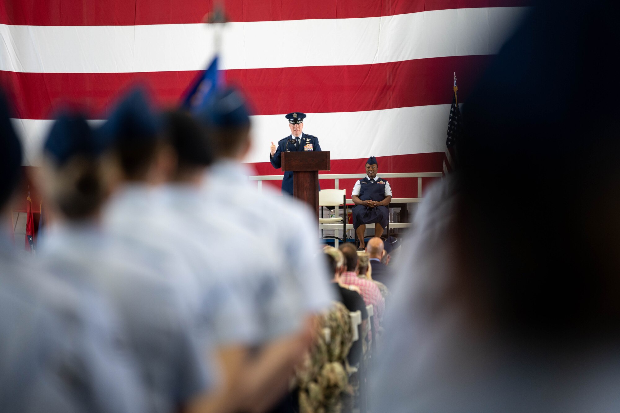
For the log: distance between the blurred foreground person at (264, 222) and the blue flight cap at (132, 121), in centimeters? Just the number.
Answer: 59.3
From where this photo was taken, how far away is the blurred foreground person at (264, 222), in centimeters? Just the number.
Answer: 274.5
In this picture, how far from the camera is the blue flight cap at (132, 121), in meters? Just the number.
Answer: 2.388
